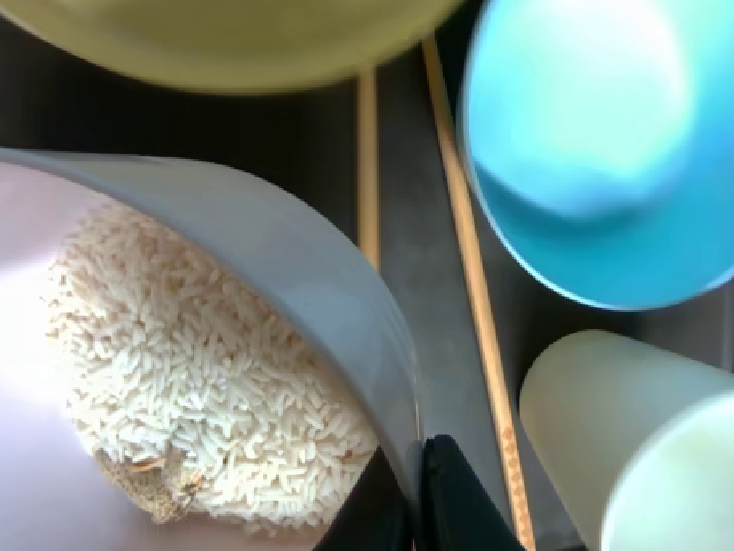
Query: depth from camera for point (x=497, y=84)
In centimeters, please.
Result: 17.8 cm.
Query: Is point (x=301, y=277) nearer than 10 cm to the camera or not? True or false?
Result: True.
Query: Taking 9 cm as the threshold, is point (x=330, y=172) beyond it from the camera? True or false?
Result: True.
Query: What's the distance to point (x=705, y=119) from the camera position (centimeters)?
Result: 18.0 cm.
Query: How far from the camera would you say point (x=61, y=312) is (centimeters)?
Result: 12.4 cm.
